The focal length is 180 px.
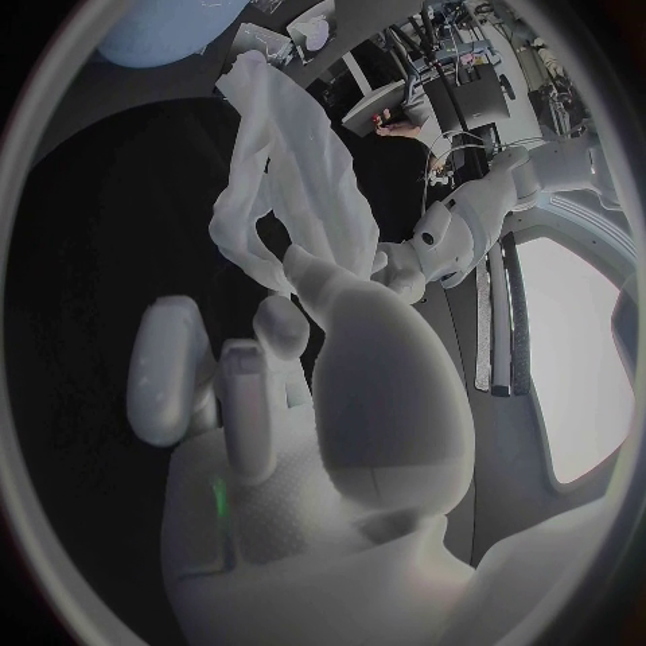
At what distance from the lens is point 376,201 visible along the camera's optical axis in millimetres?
2159

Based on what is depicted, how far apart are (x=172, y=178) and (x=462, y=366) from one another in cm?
181.3

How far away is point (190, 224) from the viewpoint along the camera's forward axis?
18.42 inches

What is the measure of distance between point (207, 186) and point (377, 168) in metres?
2.15

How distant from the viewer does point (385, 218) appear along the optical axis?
7.303 ft

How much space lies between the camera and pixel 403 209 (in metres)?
2.05

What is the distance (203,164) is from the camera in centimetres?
50.9

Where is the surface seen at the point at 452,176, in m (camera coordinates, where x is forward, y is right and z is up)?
(1.426, 1.479, 1.275)

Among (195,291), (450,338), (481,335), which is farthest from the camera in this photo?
(450,338)

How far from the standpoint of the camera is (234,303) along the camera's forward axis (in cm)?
57.7

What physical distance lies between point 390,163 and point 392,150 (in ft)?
0.45

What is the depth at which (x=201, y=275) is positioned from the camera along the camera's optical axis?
491 mm

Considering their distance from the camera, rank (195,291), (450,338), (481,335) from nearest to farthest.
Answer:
1. (481,335)
2. (195,291)
3. (450,338)

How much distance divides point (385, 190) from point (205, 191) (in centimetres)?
220.2

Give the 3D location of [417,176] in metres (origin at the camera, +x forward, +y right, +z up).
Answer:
(1.706, 1.184, 1.378)

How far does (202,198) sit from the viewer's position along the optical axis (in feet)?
1.66

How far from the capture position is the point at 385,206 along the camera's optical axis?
213.5cm

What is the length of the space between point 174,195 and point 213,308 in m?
0.33

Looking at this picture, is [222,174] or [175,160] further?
[222,174]

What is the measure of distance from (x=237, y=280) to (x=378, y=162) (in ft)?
7.25

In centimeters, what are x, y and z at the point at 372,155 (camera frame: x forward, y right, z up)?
(186.0, 67.9, 167.3)

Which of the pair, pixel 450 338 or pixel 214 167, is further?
pixel 450 338
